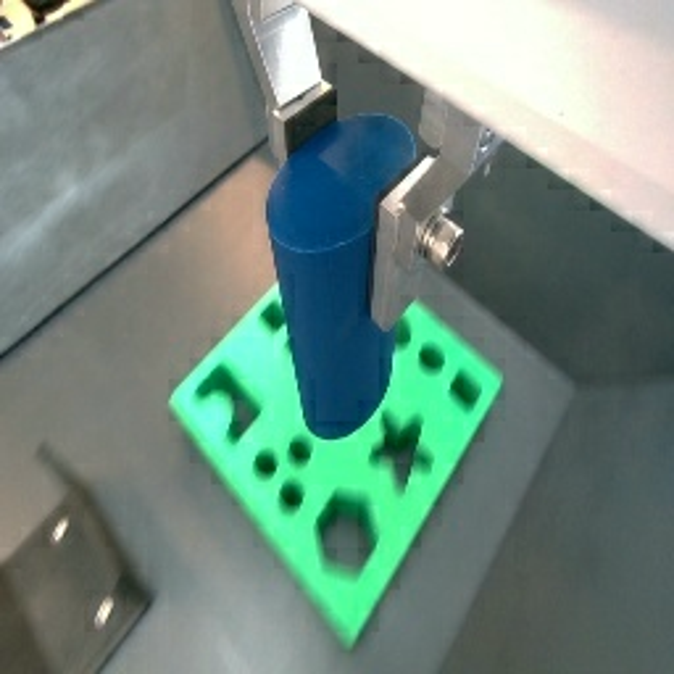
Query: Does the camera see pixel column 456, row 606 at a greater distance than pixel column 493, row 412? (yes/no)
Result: No.
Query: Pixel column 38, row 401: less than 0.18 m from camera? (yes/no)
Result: No.
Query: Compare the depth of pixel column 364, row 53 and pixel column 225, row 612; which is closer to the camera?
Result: Pixel column 225, row 612.
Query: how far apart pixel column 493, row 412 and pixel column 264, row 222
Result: 0.339 m.
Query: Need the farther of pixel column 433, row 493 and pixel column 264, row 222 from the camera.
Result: Pixel column 264, row 222.
